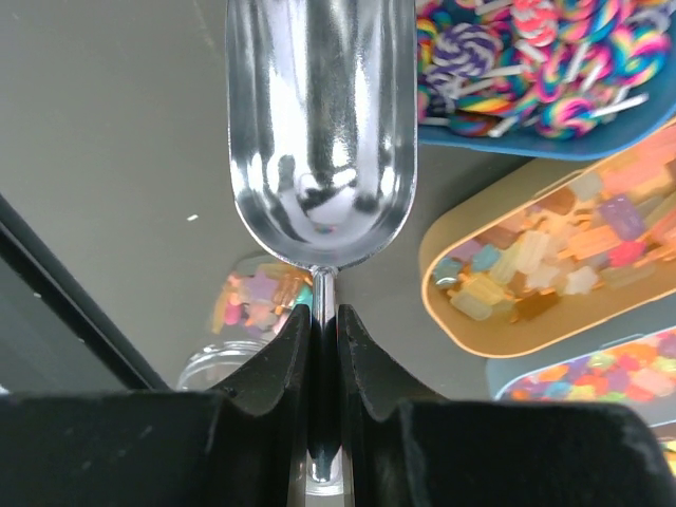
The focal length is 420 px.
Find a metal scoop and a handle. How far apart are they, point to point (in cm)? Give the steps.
Metal scoop: pixel (322, 69), depth ≈ 10.9 cm
Handle: pixel (324, 396), depth ≈ 11.2 cm
Offset in the image plane ≈ 8.8 cm
Depth offset = 11.2 - 10.9 = 0.3 cm
Straight-line distance = sqrt(offset in the image plane^2 + depth offset^2) = sqrt(8.8^2 + 0.3^2) = 8.8 cm
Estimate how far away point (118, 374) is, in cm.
38.3
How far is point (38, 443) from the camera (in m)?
0.031
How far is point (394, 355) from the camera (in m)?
0.339
